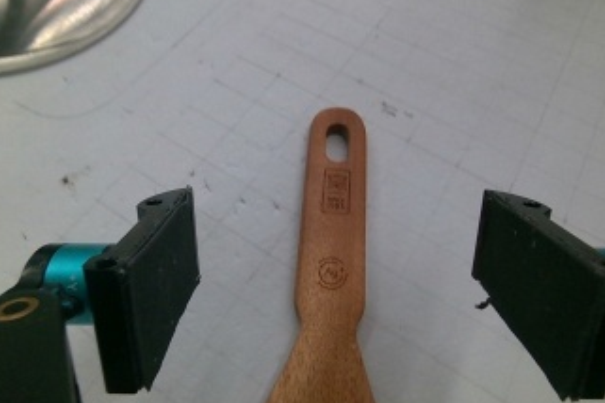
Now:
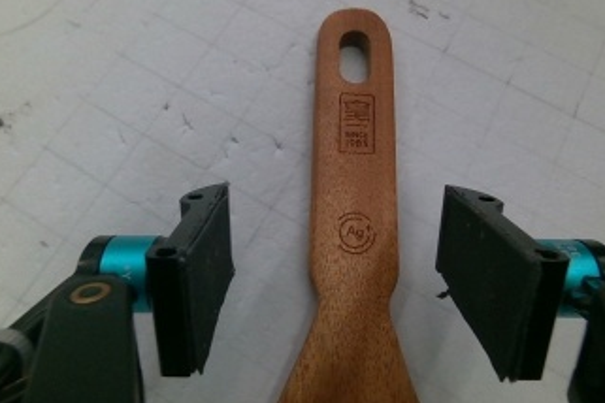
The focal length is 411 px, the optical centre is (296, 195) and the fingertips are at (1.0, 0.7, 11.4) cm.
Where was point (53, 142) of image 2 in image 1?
[104, 196]
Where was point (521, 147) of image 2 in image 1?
[467, 215]
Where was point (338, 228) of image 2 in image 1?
[318, 269]
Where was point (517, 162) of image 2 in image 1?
[463, 226]
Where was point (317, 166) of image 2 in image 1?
[304, 222]
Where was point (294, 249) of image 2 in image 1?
[284, 285]
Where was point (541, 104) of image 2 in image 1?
[483, 183]
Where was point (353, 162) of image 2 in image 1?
[332, 220]
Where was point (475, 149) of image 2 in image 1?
[431, 215]
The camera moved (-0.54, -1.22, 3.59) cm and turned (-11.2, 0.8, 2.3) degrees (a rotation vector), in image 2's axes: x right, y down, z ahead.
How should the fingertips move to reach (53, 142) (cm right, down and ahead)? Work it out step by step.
Match in image 1: (104, 196)
Lens distortion: small
Corrected for the turn = (104, 196) rotated by (11.2, -0.8, -2.3) degrees = (92, 123)
Disparity in x = 92 - 53 = 39 px
Pixels from centre = 92 - 296 = -204 px
Depth = (focal length · move right - pixels from centre · move ahead) / disparity = (411 · (-0.54) - (-204) · 3.59) / 39 = (-221.94 - (-732.36)) / 39 = 510.42 / 39 = 13.1 cm
Right of the camera = (x - centre x) · depth / focal length = (53 - 296) · 13.1 / 411 = -7.7 cm
Down from the camera = (y - centre y) · depth / focal length = (142 - 195) · 13.1 / 411 = -1.7 cm
From the fingertips = (right, down, depth) - fingertips = (-7.7, -1.7, 13.1) - (1.0, 0.7, 11.4) = (-8.7, -2.4, 1.7) cm
If I closed now, would that point be between the fingertips? no
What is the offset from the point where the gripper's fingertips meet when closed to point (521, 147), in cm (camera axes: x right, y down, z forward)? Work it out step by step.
Match in image 1: (467, 215)
Lens distortion: small
Corrected for the turn = (467, 215) rotated by (11.2, -0.8, -2.3) degrees = (461, 127)
Disparity in x = 461 - 521 = -60 px
Pixels from centre = 461 - 296 = 165 px
Depth = (focal length · move right - pixels from centre · move ahead) / disparity = (411 · (-0.54) - 165 · 3.59) / (-60) = (-221.94 - 592.35) / (-60) = -814.29 / (-60) = 13.6 cm
Right of the camera = (x - centre x) · depth / focal length = (521 - 296) · 13.6 / 411 = 7.4 cm
Down from the camera = (y - centre y) · depth / focal length = (147 - 195) · 13.6 / 411 = -1.6 cm
From the fingertips = (right, down, depth) - fingertips = (7.4, -1.6, 13.6) - (1.0, 0.7, 11.4) = (6.4, -2.3, 2.2) cm
If I closed now, would that point be between the fingertips? no
